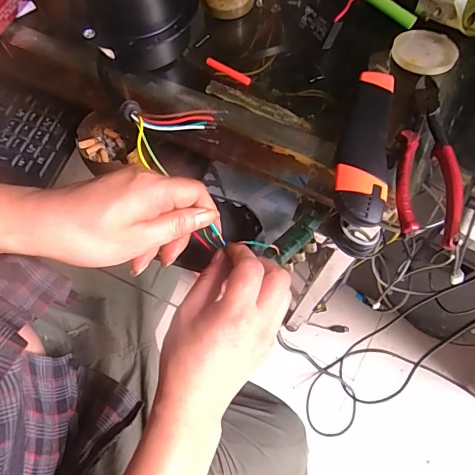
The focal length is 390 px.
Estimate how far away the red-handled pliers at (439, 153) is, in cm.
31.0
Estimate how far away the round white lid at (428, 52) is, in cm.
35.0
